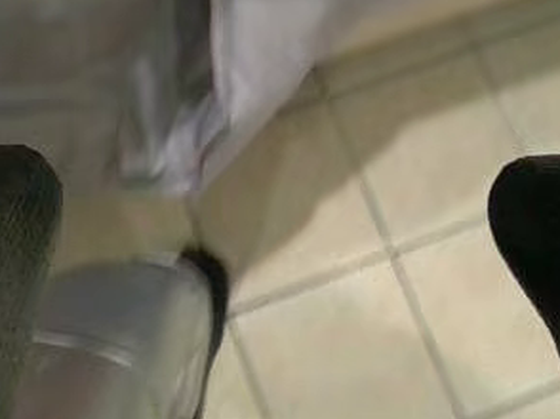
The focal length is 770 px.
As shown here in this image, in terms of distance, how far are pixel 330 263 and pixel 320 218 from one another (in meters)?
0.05

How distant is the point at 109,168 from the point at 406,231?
379 millimetres

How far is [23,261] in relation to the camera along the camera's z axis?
90 millimetres

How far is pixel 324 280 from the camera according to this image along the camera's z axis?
805 mm

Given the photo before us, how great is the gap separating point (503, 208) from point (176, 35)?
397mm

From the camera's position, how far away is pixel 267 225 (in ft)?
2.65

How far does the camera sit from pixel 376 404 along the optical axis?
30.98 inches

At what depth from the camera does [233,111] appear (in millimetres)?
459

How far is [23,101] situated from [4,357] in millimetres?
418

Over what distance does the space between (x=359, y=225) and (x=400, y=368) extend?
147 mm

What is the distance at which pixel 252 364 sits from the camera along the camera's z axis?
0.78m

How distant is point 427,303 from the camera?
81.3 cm

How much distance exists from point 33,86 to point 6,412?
411mm

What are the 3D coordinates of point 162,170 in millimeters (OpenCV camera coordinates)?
(-82, -27, 535)

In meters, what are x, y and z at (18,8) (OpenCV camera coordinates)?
(-0.148, -0.112, 0.419)

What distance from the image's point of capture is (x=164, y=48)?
490mm

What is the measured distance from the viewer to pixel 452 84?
0.86 m

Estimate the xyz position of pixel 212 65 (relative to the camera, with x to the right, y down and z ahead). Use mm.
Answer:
(-40, -84, 444)
